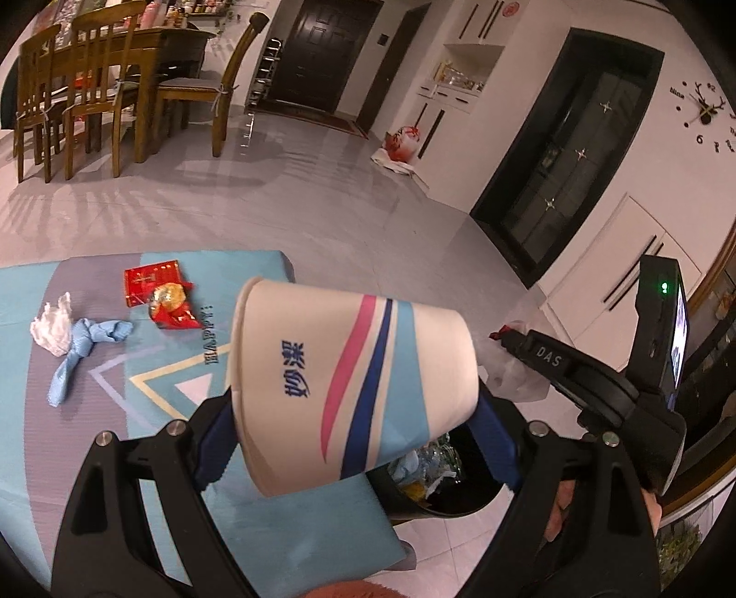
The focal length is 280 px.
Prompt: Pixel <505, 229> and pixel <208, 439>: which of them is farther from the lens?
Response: pixel <505, 229>

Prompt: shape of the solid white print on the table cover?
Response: a triangle

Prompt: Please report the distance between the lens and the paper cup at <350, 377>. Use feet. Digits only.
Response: 0.3

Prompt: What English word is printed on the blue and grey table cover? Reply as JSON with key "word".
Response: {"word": "HAPPY"}

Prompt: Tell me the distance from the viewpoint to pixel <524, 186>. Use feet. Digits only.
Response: 6.5

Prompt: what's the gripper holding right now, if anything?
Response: It's holding a white paper cup with pink and blue stripes.

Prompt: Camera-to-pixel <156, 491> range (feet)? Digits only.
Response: 0.6

